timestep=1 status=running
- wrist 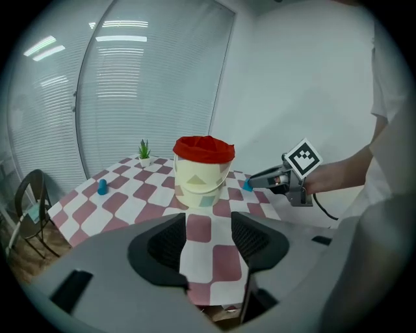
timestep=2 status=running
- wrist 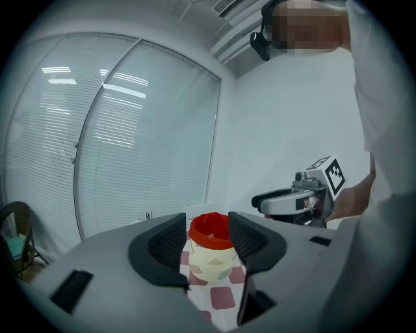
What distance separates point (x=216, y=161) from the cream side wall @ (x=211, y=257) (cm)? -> approximately 83.4 cm
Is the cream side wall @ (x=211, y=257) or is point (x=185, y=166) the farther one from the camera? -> point (x=185, y=166)
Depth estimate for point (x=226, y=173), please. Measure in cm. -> approximately 107.9 cm
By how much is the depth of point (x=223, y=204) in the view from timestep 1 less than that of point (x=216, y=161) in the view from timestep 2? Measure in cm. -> 64.8 cm
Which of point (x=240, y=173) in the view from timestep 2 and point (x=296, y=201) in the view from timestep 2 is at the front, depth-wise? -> point (x=296, y=201) in the view from timestep 2
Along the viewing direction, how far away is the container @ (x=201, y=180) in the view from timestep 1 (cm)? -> approximately 26.0 cm
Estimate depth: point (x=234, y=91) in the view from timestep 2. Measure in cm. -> approximately 120.2 cm
